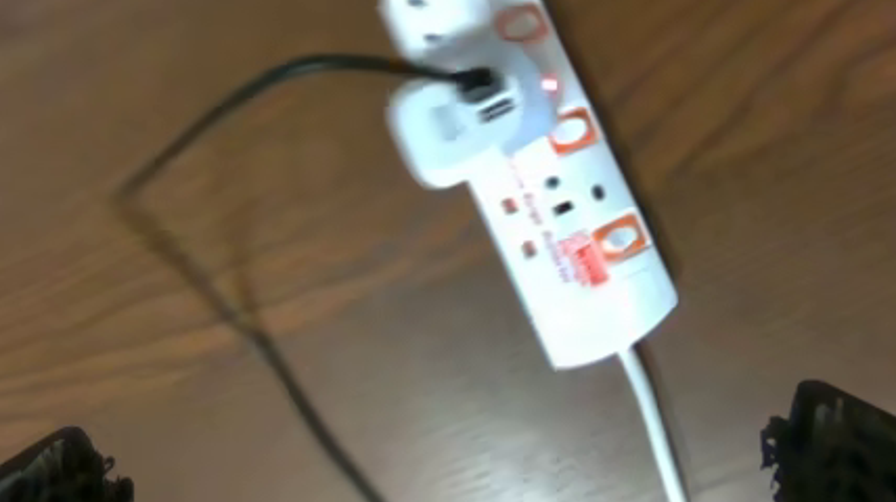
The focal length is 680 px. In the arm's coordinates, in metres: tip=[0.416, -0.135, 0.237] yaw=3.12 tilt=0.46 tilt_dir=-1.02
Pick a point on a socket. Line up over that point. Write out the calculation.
Socket: pixel (539, 153)
Where the gripper would land: (546, 265)
Error right in the image ≈ -0.004 m
Error up in the image ≈ 0.052 m
Image right, in the arm's axes = (cos(yaw), sin(yaw)) = (cos(3.12), sin(3.12)) = (-1.000, 0.022)
Image up, in the arm's axes = (-sin(yaw), cos(yaw)) = (-0.022, -1.000)
Move = error right × image right + error up × image up = -0.004 × (-1.000, 0.022) + 0.052 × (-0.022, -1.000) = (0.003, -0.052) m
Target = tip + move = (0.416, -0.135) + (0.003, -0.052) = (0.419, -0.187) m
Distance to move = √(0.003² + (-0.052)²) = 0.052 m
Lined up before the move (within 0.02 m)? 0.052 ≥ 0.02, so no
